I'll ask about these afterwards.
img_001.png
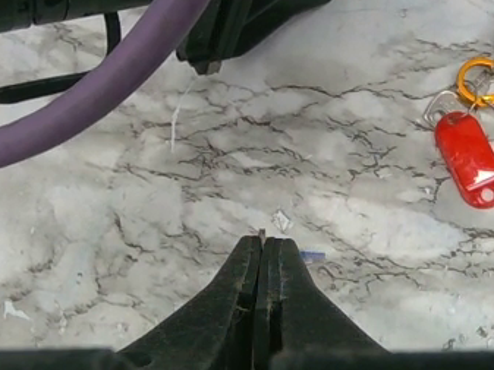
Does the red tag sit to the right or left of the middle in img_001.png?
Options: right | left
right
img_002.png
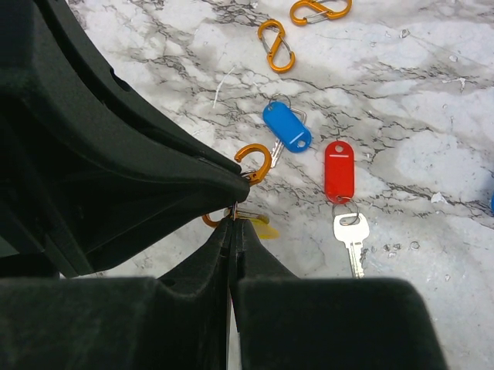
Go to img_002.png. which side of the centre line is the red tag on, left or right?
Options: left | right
right
